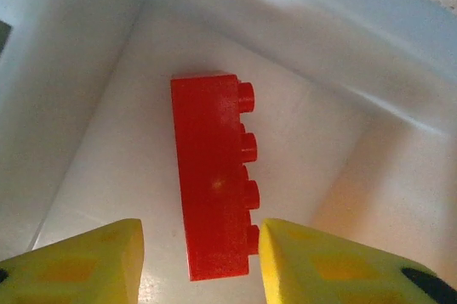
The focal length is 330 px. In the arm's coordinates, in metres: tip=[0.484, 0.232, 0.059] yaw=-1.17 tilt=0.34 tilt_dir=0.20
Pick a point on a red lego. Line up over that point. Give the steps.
Red lego: at (214, 146)
Spot straight below the gripper: (198, 215)
Gap right in the picture ≈ 0.005 m
Gap up in the picture ≈ 0.023 m
Picture right, in the arm's axes = (cos(yaw), sin(yaw)) = (cos(-1.17), sin(-1.17)) = (0.390, -0.921)
Picture up, in the arm's axes = (-sin(yaw), cos(yaw)) = (0.921, 0.390)
Move = gap right × picture right + gap up × picture up = 0.005 × (0.390, -0.921) + 0.023 × (0.921, 0.390) = (0.023, 0.004) m
Goal = tip + move = (0.484, 0.232) + (0.023, 0.004) = (0.507, 0.236) m
Distance to move = √(0.023² + 0.004²) = 0.023 m
Lined up to begin with (within 0.02 m)? 0.023 ≥ 0.02, so no
